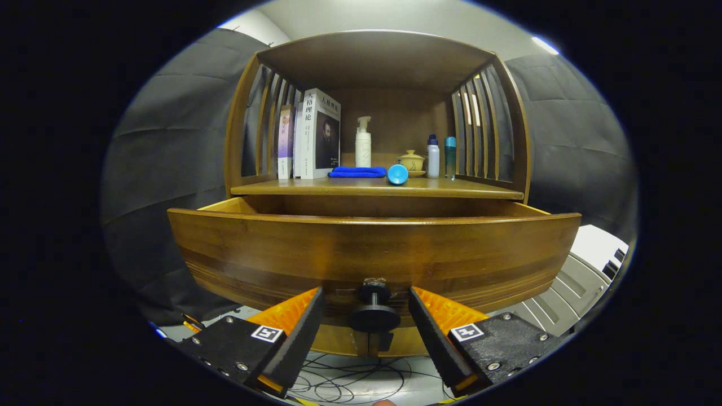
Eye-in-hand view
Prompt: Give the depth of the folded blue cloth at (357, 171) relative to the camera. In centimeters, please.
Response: 43.3

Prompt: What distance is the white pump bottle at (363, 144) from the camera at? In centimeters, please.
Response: 46.0

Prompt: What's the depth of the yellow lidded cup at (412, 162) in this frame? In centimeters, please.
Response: 44.0

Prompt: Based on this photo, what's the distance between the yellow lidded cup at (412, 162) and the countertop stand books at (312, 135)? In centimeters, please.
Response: 25.1

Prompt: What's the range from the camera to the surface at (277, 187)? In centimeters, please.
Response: 26.5

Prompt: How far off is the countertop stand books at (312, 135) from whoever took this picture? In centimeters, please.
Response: 37.0

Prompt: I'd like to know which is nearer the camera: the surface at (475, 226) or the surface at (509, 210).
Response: surface at (475, 226)

